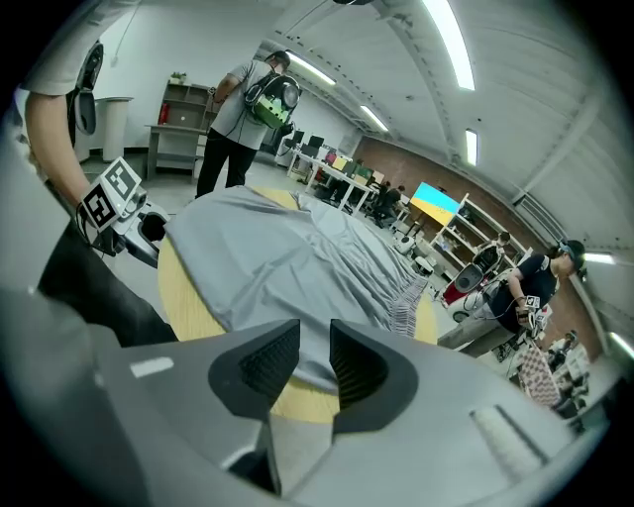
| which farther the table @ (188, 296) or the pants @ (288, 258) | pants |
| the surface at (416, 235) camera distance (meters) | 4.06 |
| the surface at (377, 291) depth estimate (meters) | 0.25 |
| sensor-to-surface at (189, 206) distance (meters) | 0.22 |
